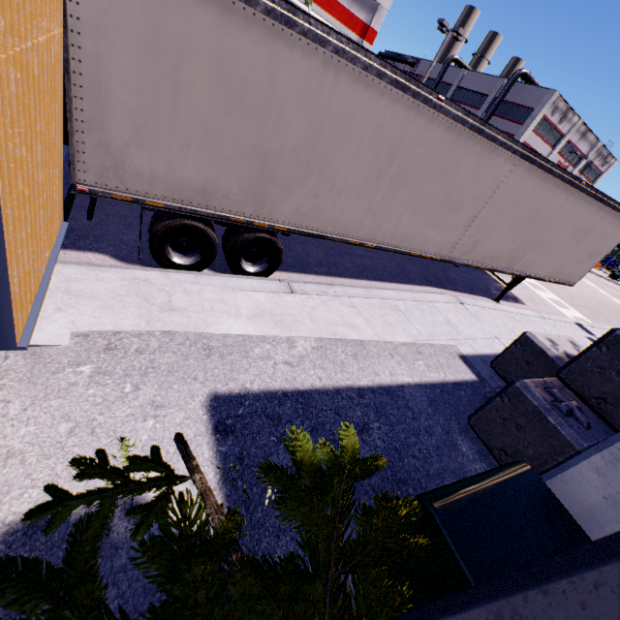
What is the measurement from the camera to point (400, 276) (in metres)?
8.85

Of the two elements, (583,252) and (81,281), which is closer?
(81,281)

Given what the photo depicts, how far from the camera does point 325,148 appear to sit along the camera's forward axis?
193 inches

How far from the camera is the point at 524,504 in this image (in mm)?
2230

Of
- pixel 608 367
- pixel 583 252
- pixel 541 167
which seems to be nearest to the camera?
pixel 608 367

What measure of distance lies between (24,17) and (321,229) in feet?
14.5

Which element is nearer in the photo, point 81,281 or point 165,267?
point 81,281

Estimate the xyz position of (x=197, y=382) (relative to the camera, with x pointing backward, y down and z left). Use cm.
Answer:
(-317, 74, 115)

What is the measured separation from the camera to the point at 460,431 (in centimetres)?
438

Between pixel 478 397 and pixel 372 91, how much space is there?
5.15 meters

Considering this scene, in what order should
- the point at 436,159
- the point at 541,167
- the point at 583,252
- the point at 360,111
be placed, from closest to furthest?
1. the point at 360,111
2. the point at 436,159
3. the point at 541,167
4. the point at 583,252

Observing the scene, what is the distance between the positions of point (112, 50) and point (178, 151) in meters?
1.14

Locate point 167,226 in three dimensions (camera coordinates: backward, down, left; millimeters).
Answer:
(-4863, -1315, 2242)

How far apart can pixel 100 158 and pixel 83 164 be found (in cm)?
22

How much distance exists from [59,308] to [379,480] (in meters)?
3.76

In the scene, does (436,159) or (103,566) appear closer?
(103,566)

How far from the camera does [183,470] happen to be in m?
2.49

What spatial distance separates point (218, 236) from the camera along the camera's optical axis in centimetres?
693

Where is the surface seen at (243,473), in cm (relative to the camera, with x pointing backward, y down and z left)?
(-267, 140, 57)

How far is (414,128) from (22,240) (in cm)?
549

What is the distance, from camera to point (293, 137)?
15.2ft

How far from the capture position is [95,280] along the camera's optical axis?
3.72 meters

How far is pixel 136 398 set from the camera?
110 inches
